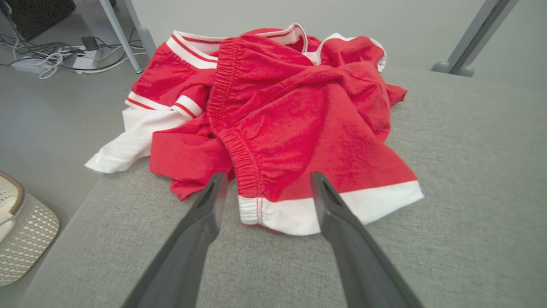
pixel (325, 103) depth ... 16.2 centimetres
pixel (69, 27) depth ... 132.2 centimetres
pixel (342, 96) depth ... 15.7 centimetres
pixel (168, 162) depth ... 18.4 centimetres
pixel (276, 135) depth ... 17.5 centimetres
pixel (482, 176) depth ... 18.9 centimetres
